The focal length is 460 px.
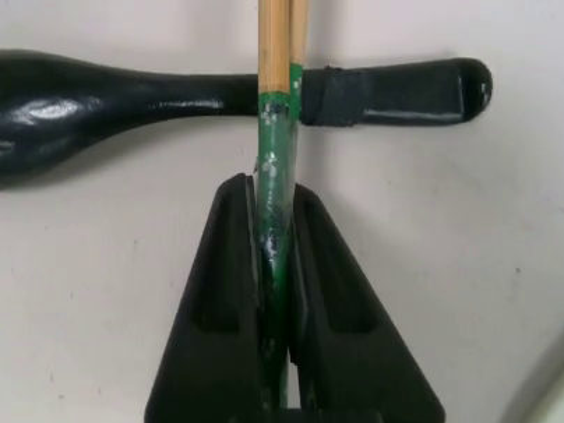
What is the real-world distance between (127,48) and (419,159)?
11.3cm

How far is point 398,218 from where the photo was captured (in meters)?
0.17

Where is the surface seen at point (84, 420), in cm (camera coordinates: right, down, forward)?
(-6.7, 7.2, 14.9)

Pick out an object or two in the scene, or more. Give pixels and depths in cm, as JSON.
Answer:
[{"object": "black spoon", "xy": [67, 102], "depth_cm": 12.9}]

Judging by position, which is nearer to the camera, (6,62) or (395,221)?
(6,62)

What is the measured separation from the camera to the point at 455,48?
167 mm

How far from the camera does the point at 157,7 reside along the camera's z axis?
16.2 cm

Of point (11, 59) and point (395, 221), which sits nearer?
point (11, 59)

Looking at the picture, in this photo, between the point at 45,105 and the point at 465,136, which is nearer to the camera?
the point at 45,105

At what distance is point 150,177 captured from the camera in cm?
15.8

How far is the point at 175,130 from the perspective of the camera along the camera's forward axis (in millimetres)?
160

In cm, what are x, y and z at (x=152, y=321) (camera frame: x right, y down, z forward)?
(-4.5, 3.8, 15.5)

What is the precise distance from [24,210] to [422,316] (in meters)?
0.14

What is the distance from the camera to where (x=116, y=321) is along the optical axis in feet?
0.50

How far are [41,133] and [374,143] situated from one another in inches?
4.32

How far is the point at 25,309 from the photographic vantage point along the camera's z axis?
14.8cm

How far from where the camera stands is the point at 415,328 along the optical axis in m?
0.17

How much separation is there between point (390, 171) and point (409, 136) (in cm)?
1.4
